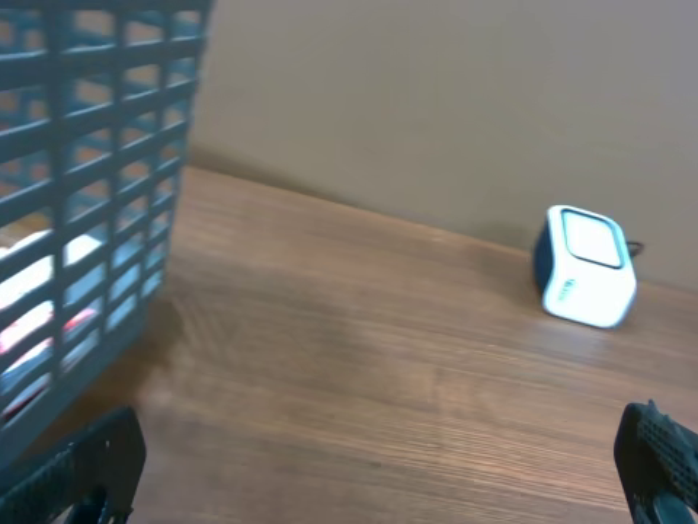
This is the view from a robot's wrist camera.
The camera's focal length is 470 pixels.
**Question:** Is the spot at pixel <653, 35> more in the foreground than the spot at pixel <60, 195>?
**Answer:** no

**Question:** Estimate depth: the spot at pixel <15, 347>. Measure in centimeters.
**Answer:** about 20.8 cm

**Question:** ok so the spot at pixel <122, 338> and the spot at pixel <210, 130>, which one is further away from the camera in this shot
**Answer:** the spot at pixel <210, 130>

